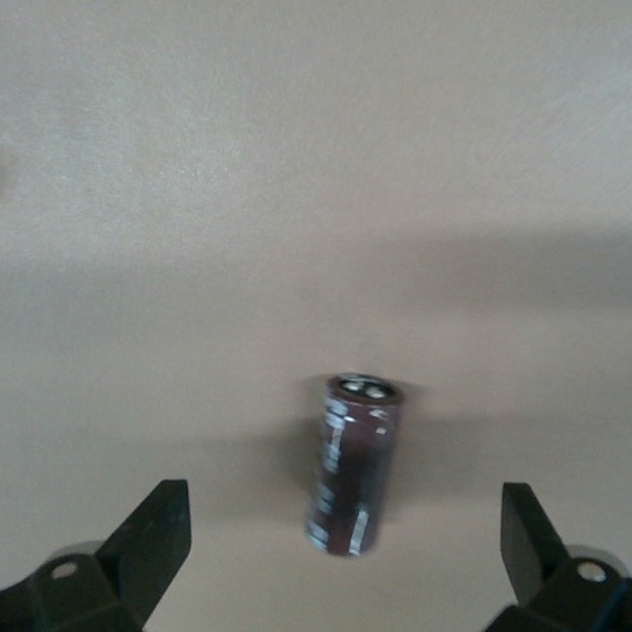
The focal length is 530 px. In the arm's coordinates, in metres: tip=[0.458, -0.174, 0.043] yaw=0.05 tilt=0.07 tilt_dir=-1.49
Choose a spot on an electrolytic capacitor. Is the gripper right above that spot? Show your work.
Electrolytic capacitor: pixel (354, 463)
Where the gripper would land: (349, 472)
Gap right in the image ~ 0.001 m
Gap up in the image ~ 0.003 m
Image right, in the arm's axes = (cos(yaw), sin(yaw)) = (cos(0.05), sin(0.05)) = (0.999, 0.050)
Image up, in the arm's axes = (-sin(yaw), cos(yaw)) = (-0.050, 0.999)
Move = gap right * image right + gap up * image up = 0.001 * (0.999, 0.050) + 0.003 * (-0.050, 0.999) = (0.001, 0.003) m
New position = tip + move = (0.458, -0.174) + (0.001, 0.003) = (0.459, -0.171) m
Length of the move = sqrt(0.001**2 + 0.003**2) = 0.003 m
Lined up (within 0.02 m)? 0.003 < 0.02, so yes
